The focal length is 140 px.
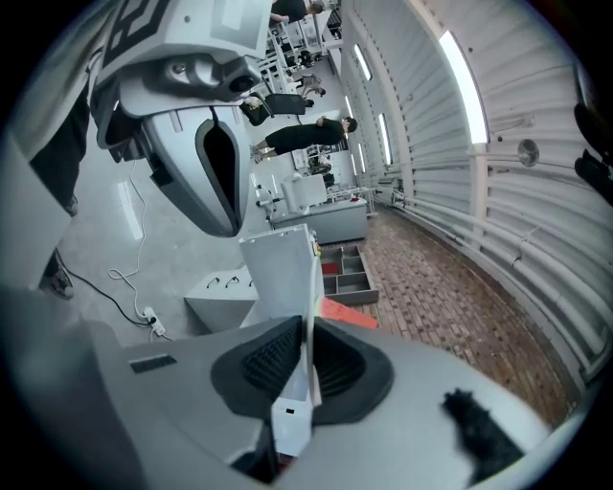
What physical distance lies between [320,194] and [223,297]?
77.40 inches

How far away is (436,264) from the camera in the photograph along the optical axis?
47.58 inches

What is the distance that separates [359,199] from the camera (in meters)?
2.109

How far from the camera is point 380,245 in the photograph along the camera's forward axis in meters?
1.903

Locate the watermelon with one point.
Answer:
[350, 313]

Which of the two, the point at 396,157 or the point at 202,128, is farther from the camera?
the point at 396,157

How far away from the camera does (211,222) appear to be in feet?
0.306

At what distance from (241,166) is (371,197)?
3.742 m

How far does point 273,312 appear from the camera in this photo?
21.32 inches

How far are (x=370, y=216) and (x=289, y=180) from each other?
221.5 centimetres

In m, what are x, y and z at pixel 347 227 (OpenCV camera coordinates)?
(0.584, -0.264, 2.133)

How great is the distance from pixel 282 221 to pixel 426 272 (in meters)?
2.012

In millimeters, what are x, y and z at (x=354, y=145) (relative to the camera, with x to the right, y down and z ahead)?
(1840, -3935, 4950)

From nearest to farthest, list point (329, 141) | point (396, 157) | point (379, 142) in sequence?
1. point (329, 141)
2. point (396, 157)
3. point (379, 142)

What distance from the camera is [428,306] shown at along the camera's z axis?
0.851 meters

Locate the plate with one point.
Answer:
[309, 286]

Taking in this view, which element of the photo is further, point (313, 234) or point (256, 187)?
point (256, 187)

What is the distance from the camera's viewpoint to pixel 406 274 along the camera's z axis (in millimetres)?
1247

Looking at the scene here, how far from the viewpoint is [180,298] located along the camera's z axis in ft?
2.452
